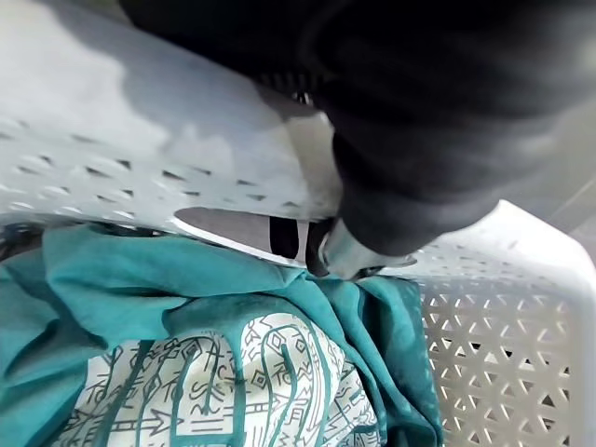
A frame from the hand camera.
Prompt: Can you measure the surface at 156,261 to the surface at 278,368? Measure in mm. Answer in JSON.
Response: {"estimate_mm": 70}

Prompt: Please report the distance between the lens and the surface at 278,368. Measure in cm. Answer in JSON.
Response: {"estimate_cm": 12.5}

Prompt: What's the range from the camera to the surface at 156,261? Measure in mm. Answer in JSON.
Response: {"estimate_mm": 120}

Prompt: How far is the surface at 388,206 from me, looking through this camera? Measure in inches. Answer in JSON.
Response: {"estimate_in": 2.4}

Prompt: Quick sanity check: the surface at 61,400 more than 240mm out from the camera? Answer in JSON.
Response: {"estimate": false}

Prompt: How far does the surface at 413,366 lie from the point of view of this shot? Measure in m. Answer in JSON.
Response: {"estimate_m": 0.191}

